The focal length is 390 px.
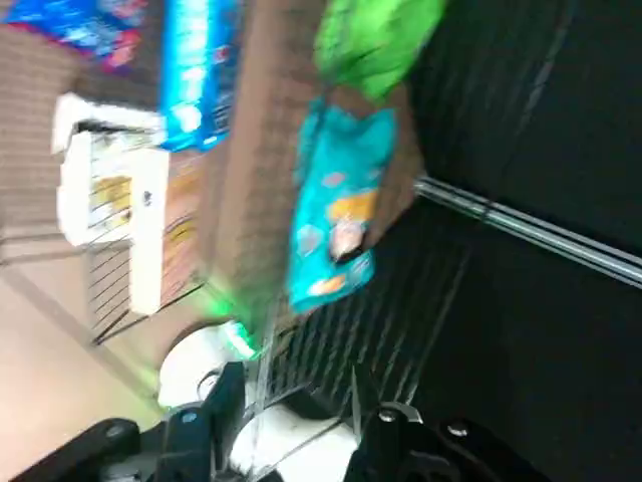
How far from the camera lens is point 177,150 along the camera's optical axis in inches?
13.18

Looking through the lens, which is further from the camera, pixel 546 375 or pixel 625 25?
pixel 546 375

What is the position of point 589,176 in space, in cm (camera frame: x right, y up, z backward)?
(46.5, 11.6, -67.0)

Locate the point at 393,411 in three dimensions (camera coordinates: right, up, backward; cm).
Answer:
(2.0, -4.7, -10.9)

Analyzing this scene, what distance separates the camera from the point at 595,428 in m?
0.611

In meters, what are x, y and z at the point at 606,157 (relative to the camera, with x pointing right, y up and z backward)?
(0.459, 0.138, -0.623)

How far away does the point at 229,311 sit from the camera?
0.731 meters

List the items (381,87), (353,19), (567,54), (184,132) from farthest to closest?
(567,54), (184,132), (381,87), (353,19)

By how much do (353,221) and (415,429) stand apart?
11.9cm

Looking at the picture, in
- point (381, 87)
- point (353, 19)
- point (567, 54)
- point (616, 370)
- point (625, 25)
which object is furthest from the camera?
point (616, 370)

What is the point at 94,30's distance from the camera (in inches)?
14.68

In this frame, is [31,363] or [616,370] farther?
[616,370]

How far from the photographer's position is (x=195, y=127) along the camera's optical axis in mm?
324

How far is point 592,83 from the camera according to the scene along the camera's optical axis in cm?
55.9

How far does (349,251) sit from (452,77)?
63.6cm

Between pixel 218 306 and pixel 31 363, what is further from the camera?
pixel 218 306

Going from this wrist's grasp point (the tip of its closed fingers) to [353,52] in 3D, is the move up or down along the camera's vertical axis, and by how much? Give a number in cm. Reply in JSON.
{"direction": "up", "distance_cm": 14.7}

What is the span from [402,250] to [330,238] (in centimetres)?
74.8

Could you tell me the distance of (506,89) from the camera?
0.663 meters

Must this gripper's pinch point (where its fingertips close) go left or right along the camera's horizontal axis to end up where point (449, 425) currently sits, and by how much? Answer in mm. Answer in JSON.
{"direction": "right", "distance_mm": 43}

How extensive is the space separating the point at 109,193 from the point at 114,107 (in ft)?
0.308

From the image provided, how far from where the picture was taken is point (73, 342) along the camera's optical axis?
549mm

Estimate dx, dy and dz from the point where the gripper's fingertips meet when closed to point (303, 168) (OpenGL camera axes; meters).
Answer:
(-0.002, 0.094, -0.052)

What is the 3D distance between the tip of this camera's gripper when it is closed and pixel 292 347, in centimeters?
77.7

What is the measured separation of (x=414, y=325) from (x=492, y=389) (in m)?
0.191

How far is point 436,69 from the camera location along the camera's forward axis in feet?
2.404

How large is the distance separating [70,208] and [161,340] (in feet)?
0.989
